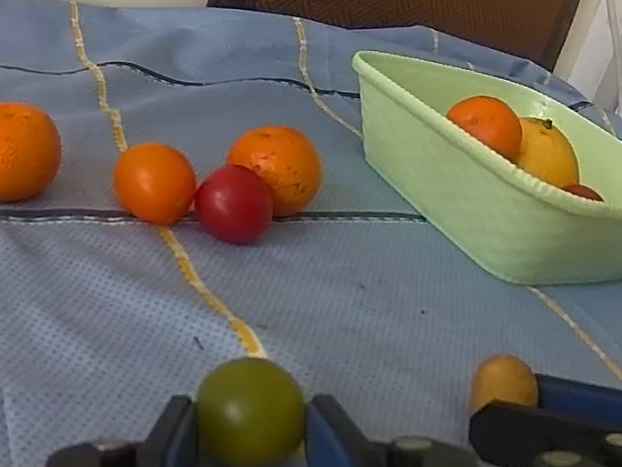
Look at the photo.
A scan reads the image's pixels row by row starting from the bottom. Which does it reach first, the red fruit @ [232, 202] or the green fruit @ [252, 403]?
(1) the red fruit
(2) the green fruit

2

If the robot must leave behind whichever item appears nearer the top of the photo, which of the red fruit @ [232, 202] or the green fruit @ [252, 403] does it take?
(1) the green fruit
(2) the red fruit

1

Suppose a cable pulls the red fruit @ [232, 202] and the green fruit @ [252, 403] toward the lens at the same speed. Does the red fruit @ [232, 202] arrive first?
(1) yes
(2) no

2

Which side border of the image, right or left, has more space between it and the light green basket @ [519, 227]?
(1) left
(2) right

1

